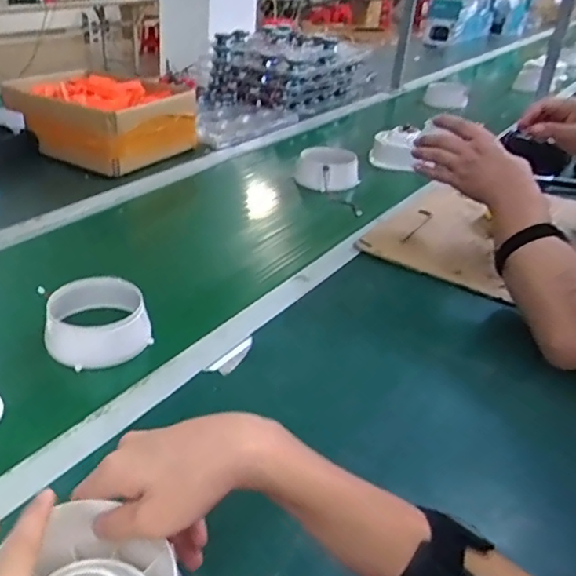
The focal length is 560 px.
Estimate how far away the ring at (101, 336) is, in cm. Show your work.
Edge pixels: (44, 326), (151, 326)
Actual size ~ 13.1 cm
Size in the image = 151 - 44 = 107 px
Distance = focal length * actual size / size in the image = 560 * 13.1 / 107 = 68.6 cm
